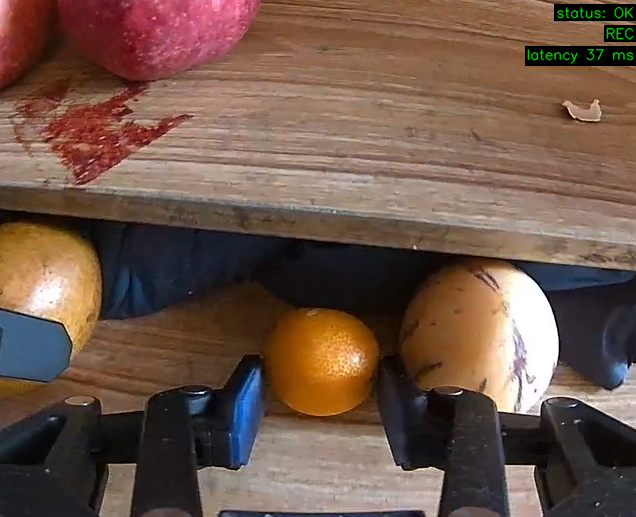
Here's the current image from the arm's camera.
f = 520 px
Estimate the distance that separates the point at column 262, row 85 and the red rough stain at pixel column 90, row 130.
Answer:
~5.8 cm.
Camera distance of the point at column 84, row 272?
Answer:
~15.8 cm.
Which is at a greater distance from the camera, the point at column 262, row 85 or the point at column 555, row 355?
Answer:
The point at column 262, row 85.
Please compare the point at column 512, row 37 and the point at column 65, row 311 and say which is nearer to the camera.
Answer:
The point at column 65, row 311.
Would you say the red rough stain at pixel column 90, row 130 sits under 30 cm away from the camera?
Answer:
Yes.
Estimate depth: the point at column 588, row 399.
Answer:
~16.7 cm.
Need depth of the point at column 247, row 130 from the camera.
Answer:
~15.1 cm.
